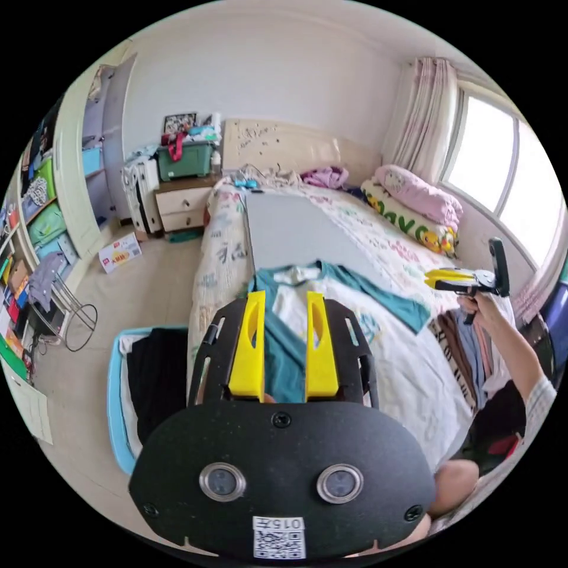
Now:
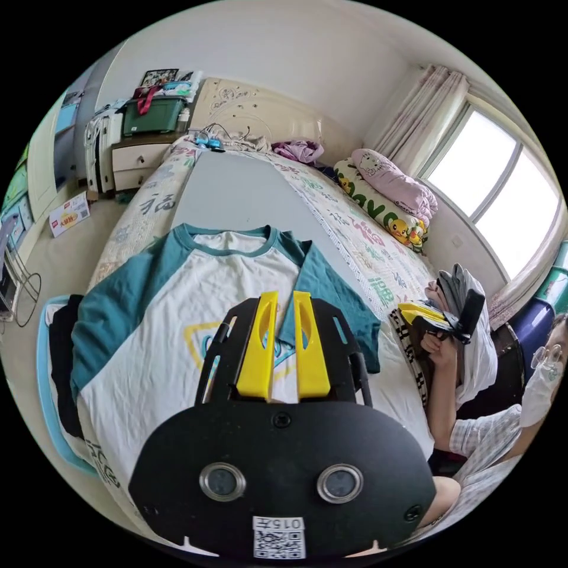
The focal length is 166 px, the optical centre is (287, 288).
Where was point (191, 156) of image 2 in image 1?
[238, 201]
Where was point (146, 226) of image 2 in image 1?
[231, 274]
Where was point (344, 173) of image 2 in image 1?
[371, 192]
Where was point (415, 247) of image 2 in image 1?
[448, 253]
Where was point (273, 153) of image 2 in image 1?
[304, 184]
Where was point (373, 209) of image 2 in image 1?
[404, 225]
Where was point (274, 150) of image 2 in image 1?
[304, 181]
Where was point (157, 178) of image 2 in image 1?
[219, 227]
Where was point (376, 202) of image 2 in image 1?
[406, 217]
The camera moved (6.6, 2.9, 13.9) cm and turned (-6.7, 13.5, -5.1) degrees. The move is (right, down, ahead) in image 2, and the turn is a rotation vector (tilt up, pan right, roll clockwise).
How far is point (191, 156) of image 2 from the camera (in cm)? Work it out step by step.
Same point in image 1: (238, 201)
Lens distortion: too large to triangulate
Depth by eye: about 66.5 cm
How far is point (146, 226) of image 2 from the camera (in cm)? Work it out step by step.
Same point in image 1: (231, 274)
Lens distortion: too large to triangulate
Depth by eye: about 31.3 cm
